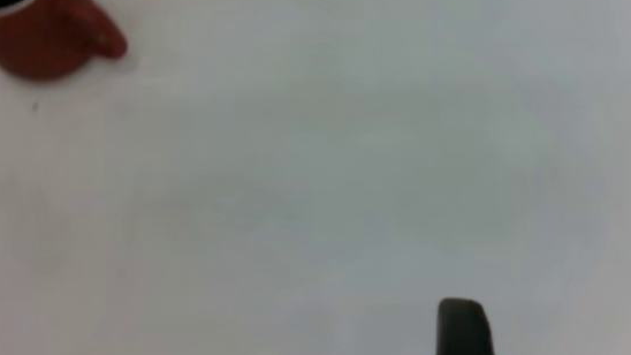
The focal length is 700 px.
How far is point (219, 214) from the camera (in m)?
0.531
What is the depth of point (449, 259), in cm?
51.1
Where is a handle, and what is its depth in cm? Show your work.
Location: (89, 19)
Opposite edges: (70, 3), (122, 55)
Size in pixels = sqrt((122 - 70)^2 + (55 - 3)^2) = 74 px
Actual size: about 6.0 cm
Depth = focal length * actual size / size in pixels = 700 * 6.0 / 74 = 56.8 cm
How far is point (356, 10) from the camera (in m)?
0.619
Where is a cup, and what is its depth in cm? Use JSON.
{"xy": [53, 28], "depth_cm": 54.8}
